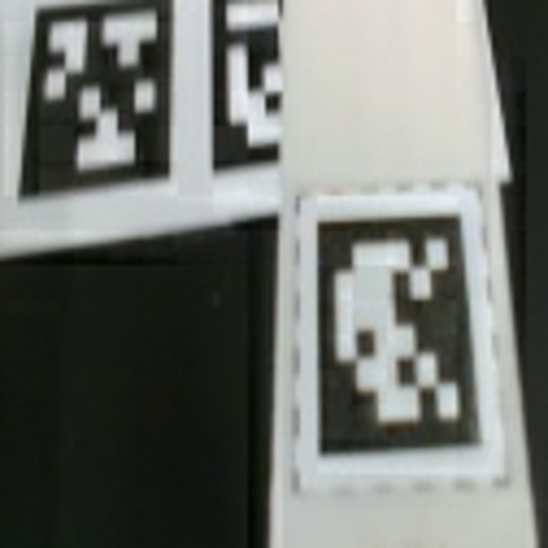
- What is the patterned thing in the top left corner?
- It is a black-and-white printed marker, like the tags used for camera tracking.
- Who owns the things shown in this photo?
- I can't tell who owns them from the photo.
- Is the separation between the marker board at pixel (137, 10) and the camera under 40 cm?
- Yes
- Estimate the distance from the camera to pixel (210, 450). Answer in a sentence.
- Pixel (210, 450) has a depth from the camera of 19.9 cm.
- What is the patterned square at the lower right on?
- On a long, pale strip.
